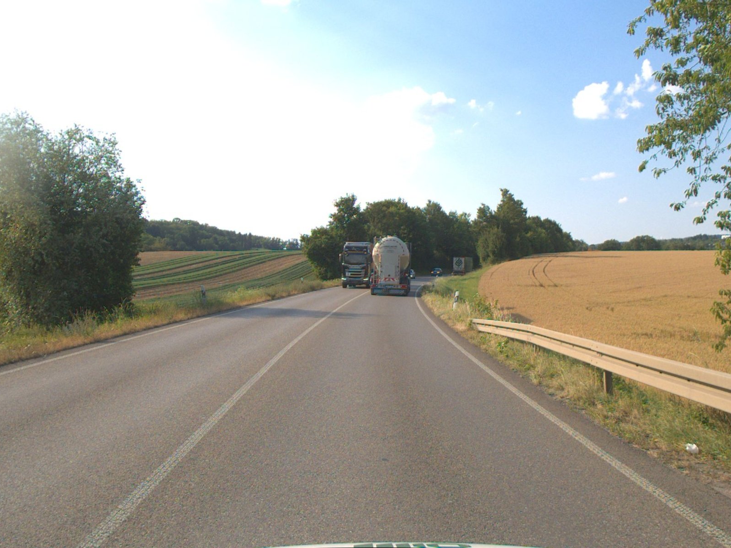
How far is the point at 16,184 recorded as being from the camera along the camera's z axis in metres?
28.1

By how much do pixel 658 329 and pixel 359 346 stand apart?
2980cm

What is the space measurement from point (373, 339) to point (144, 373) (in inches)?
276

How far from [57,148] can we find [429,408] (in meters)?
26.2

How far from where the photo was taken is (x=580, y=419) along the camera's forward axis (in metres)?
8.13

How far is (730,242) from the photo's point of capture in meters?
13.4

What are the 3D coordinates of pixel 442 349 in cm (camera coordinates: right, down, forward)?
(161, 150, 1548)

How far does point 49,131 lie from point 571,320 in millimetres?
30519

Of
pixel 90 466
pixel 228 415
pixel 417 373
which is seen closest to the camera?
pixel 90 466

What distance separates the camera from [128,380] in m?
10.3

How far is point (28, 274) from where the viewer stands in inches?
1134

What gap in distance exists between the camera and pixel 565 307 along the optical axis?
54719mm

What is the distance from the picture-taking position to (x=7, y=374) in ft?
35.8

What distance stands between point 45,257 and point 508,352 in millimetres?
23221

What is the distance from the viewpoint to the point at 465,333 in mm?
19288

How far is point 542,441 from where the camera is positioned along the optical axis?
22.6 feet

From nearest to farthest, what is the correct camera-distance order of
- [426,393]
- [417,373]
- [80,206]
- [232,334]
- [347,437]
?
1. [347,437]
2. [426,393]
3. [417,373]
4. [232,334]
5. [80,206]

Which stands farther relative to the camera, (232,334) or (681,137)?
(232,334)

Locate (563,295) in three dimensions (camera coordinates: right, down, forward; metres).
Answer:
(17.35, 1.80, 64.44)

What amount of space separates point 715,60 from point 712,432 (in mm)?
3570

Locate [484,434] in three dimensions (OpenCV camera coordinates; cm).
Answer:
(115, 149, 716)

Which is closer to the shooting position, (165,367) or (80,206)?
(165,367)

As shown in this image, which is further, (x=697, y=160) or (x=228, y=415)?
(x=697, y=160)
